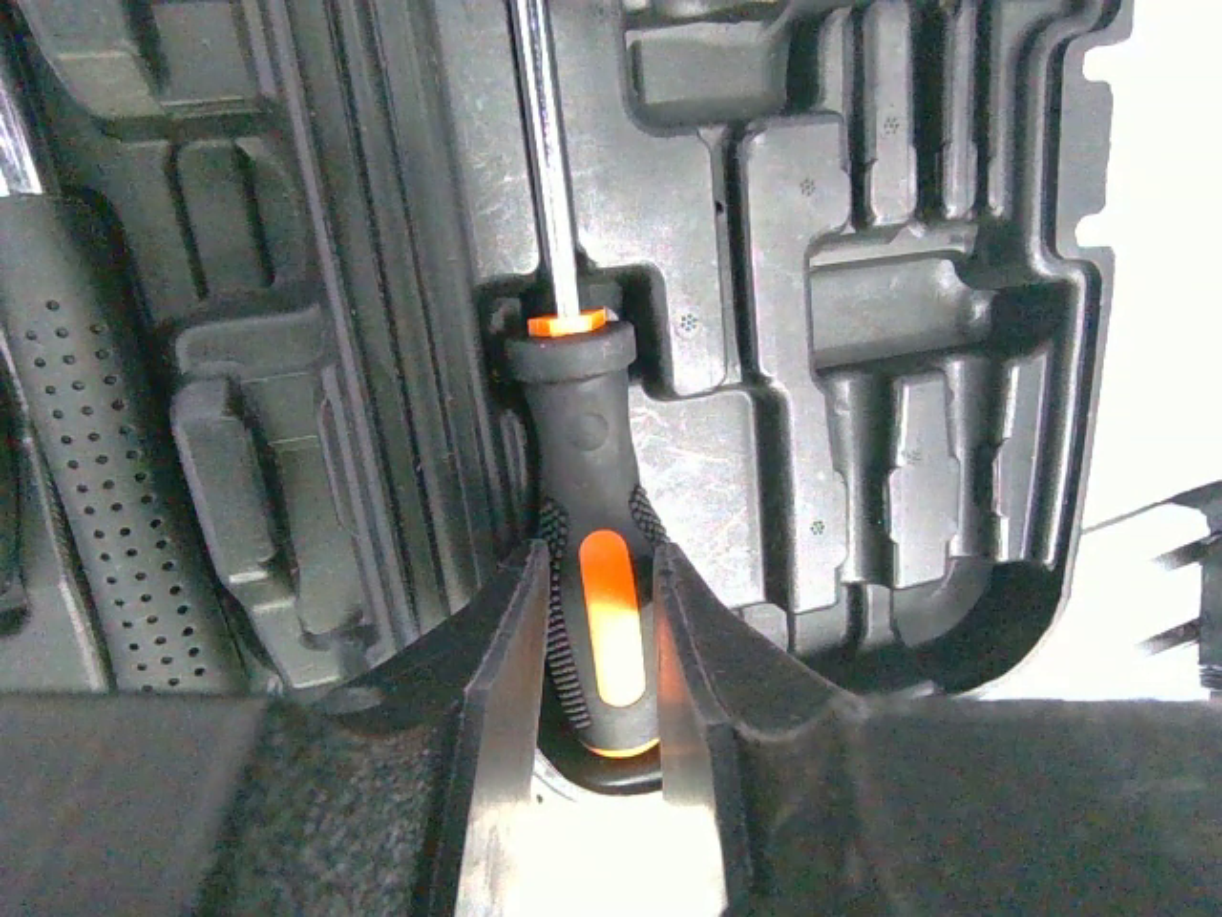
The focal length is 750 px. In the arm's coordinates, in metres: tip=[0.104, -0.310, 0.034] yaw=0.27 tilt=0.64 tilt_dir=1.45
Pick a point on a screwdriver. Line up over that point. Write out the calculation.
Screwdriver: at (600, 526)
Spot straight below the gripper: (588, 548)
Gap right in the picture ≈ 0.000 m
Gap up in the picture ≈ 0.010 m
Picture right, in the arm's axes = (cos(yaw), sin(yaw)) = (cos(0.27), sin(0.27)) = (0.964, 0.267)
Picture up, in the arm's axes = (-sin(yaw), cos(yaw)) = (-0.267, 0.964)
Move = gap right × picture right + gap up × picture up = 0.000 × (0.964, 0.267) + 0.010 × (-0.267, 0.964) = (-0.003, 0.010) m
New position = tip + move = (0.104, -0.310) + (-0.003, 0.010) = (0.101, -0.300) m
Distance to move = √((-0.003)² + 0.010²) = 0.010 m
Lined up before the move (within 0.02 m)? 0.010 < 0.02, so yes
